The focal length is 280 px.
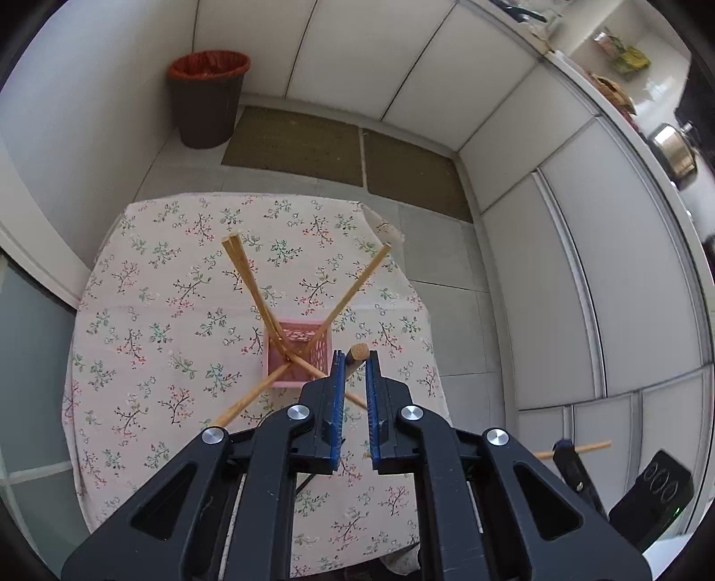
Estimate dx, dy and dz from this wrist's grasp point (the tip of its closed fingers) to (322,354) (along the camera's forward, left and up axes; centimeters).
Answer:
(17.8, 4.0, -3.6)

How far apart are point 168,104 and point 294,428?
1.038m

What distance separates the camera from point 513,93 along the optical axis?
0.749 m

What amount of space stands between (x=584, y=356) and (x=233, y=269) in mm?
817

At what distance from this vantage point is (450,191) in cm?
109.3

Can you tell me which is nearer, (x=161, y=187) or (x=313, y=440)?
(x=313, y=440)

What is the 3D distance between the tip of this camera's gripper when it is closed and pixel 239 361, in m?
0.280

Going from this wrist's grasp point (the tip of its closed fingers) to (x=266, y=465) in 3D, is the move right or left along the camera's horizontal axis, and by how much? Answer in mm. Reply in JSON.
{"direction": "left", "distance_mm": 23}

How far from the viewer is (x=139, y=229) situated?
0.345 meters

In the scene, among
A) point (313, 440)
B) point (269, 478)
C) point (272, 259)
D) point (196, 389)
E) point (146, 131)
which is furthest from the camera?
point (146, 131)

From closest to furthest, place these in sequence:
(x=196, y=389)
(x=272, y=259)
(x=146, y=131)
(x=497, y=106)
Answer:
(x=196, y=389)
(x=272, y=259)
(x=146, y=131)
(x=497, y=106)

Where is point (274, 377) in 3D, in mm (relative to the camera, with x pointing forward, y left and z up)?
(265, 86, -87)

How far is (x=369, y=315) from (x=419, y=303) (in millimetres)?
107

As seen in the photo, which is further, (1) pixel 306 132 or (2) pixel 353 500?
(1) pixel 306 132

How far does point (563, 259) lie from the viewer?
622mm

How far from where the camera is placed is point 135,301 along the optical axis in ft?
1.029

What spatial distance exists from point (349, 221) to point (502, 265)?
0.643 metres

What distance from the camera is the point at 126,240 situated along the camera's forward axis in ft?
1.083

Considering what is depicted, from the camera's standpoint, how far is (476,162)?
39.42 inches

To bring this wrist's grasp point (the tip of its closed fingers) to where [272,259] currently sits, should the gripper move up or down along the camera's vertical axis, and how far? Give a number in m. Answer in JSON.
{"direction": "up", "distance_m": 0.087}

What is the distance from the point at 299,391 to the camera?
36.6 centimetres

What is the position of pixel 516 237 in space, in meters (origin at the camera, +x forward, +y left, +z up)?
(0.804, -0.530, 0.184)

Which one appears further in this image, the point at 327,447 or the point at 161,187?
the point at 161,187

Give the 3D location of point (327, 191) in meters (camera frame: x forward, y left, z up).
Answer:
(0.847, 0.098, 0.326)

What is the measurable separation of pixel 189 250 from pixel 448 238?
862 millimetres

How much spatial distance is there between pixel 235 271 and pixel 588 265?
2.677 ft

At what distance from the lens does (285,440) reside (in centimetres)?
6.9
